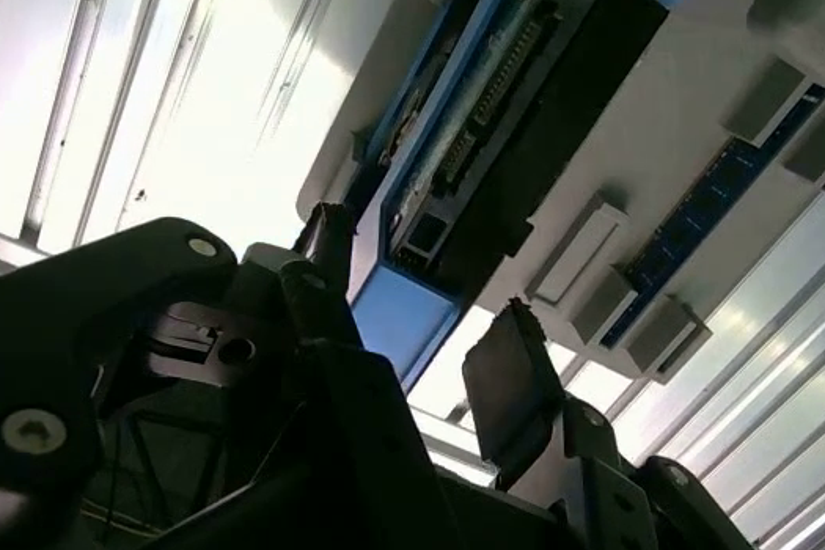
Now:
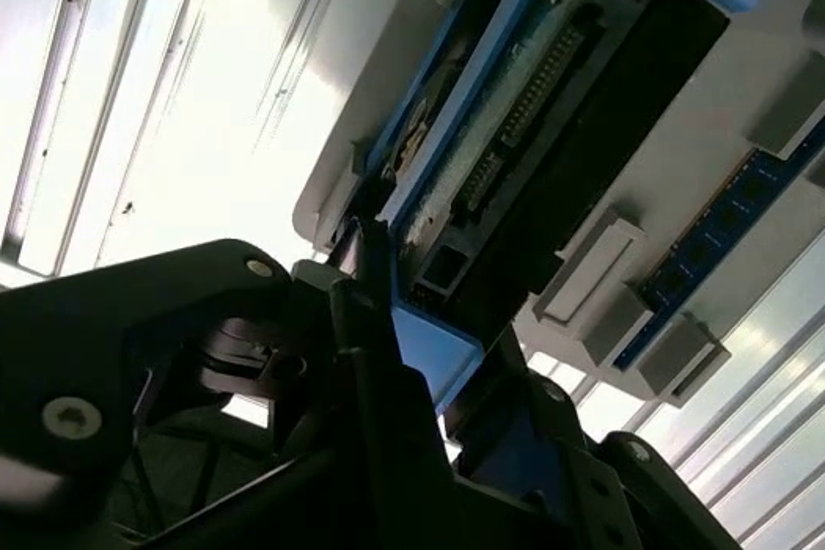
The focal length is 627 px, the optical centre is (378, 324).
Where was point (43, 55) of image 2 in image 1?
[62, 50]
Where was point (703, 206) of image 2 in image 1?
[684, 192]
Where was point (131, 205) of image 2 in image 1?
[143, 192]
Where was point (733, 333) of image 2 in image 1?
[716, 314]
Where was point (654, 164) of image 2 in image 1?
[637, 152]
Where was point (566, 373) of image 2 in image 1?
[558, 352]
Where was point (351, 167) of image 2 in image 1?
[351, 155]
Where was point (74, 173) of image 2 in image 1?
[90, 162]
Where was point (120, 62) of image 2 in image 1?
[134, 56]
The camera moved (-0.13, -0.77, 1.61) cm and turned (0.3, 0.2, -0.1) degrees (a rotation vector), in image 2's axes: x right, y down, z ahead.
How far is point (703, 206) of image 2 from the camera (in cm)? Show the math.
Same point in image 1: (684, 192)
Lens distortion: small
Corrected for the turn = (684, 192) rotated by (-0.3, -0.2, 0.1) degrees = (681, 196)
Parallax in x = 681 - 703 = -22 px
Pixels from centre = 681 - 378 = 303 px
Depth = (focal length * move right - pixels from centre * move ahead) / parallax = (627 * (-0.13) - 303 * 1.61) / (-22) = (-81.51 - 487.83) / (-22) = -569.34 / (-22) = 25.9 cm
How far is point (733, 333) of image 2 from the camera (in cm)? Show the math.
Same point in image 1: (716, 314)
Lens distortion: small
Corrected for the turn = (716, 314) rotated by (-0.3, -0.2, 0.1) degrees = (713, 318)
Parallax in x = 713 - 733 = -20 px
Pixels from centre = 713 - 378 = 335 px
Depth = (focal length * move right - pixels from centre * move ahead) / parallax = (627 * (-0.13) - 335 * 1.61) / (-20) = (-81.51 - 539.35) / (-20) = -620.86 / (-20) = 31.0 cm
